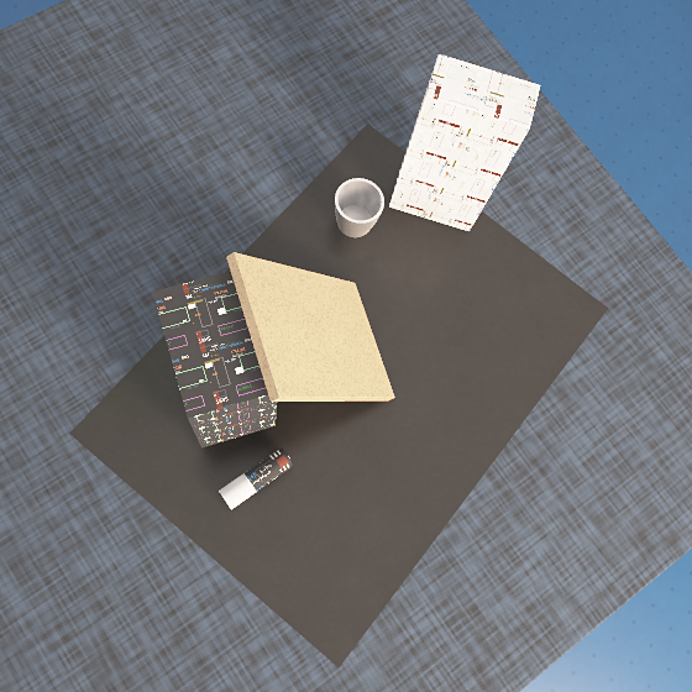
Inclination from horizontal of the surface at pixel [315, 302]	52°
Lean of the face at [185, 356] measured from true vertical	90°
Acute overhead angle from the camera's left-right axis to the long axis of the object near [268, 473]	36°
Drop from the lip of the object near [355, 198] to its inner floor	4 cm
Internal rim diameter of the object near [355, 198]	4 cm
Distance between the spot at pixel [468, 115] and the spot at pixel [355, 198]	19 cm
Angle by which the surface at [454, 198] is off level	90°
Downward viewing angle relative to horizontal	72°
